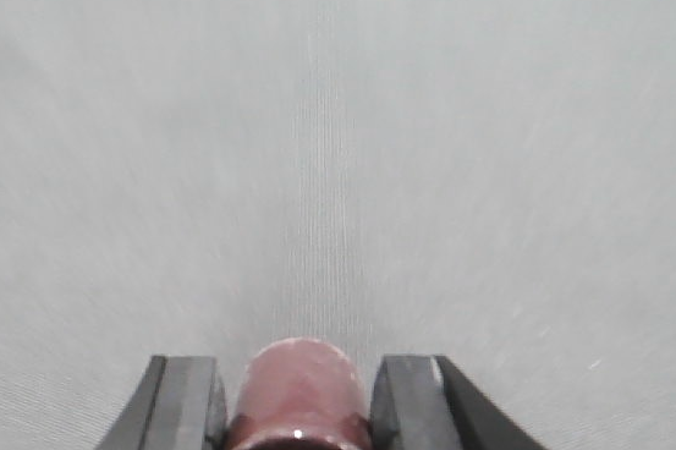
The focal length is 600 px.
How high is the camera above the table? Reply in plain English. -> It's 28.8cm up.
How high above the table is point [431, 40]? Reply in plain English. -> Its height is 0.0cm.
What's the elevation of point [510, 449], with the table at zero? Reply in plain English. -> Its height is 20.5cm.
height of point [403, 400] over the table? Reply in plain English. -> It's 19.2cm up.
